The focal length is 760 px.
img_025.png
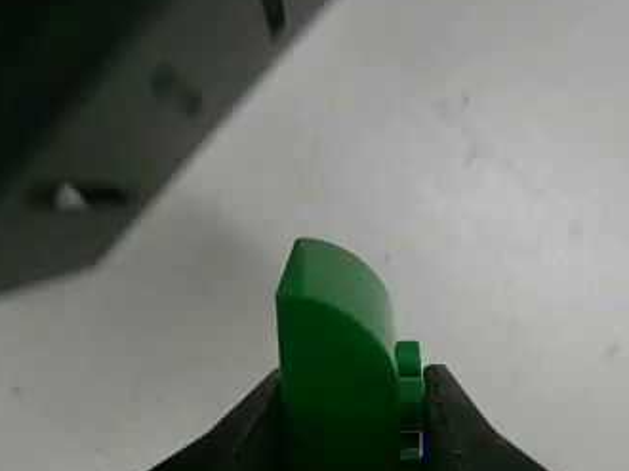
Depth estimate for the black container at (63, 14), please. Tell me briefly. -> Around 13.1 centimeters.
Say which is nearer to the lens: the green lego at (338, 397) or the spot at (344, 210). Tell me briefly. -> The green lego at (338, 397), it seems.
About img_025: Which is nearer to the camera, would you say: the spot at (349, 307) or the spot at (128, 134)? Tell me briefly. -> Going with the spot at (349, 307).
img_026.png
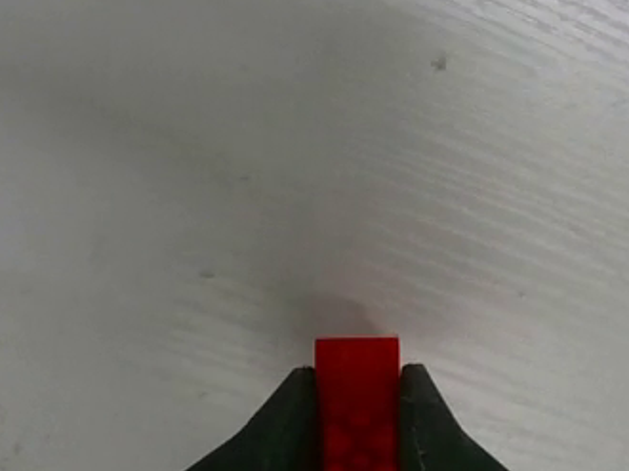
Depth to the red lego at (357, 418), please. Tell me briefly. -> It's 14.8 centimeters away.
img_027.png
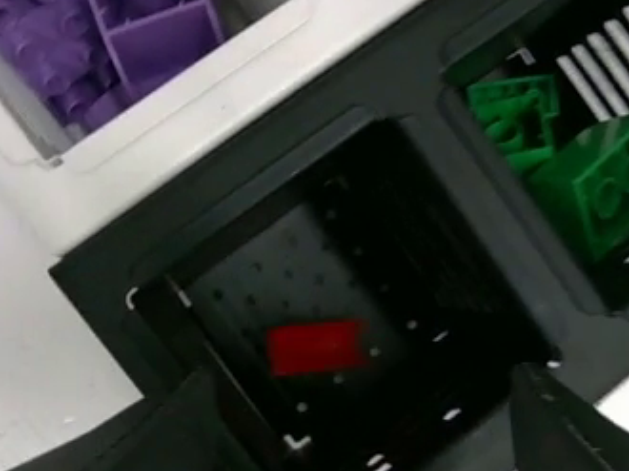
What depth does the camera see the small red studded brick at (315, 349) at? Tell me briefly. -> About 28.2 centimeters from the camera.
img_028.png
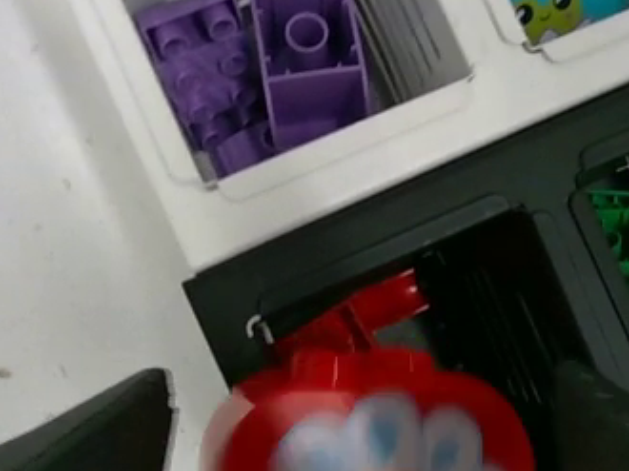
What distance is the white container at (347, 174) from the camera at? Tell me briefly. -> 19.1 centimeters, roughly.
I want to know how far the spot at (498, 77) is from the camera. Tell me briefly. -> Maybe 19.5 centimeters.
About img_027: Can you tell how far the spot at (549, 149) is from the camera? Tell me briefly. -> About 25.0 centimeters.
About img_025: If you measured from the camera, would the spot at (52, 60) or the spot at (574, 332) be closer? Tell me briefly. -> The spot at (52, 60) is nearer.
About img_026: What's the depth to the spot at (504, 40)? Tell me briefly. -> The camera is 14.5 centimeters from the spot at (504, 40).
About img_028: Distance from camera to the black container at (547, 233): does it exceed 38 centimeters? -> No
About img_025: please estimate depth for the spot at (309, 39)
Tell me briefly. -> Roughly 25.9 centimeters from the viewpoint.
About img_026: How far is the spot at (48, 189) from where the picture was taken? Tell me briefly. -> The camera is 16.0 centimeters from the spot at (48, 189).
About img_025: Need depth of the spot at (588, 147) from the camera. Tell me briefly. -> About 26.0 centimeters.
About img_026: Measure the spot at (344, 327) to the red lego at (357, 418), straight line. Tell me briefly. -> Approximately 2.3 centimeters.
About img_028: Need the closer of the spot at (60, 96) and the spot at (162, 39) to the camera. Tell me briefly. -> The spot at (162, 39).
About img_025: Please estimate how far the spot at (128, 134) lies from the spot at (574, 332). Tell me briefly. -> Roughly 17.4 centimeters in a straight line.
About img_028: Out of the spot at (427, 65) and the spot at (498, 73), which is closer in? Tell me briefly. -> Closer: the spot at (498, 73)
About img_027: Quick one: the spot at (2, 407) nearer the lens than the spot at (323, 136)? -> No
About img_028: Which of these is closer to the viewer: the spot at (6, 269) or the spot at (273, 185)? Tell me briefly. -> The spot at (273, 185) is closer to the camera.
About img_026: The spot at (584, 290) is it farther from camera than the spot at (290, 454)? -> Yes
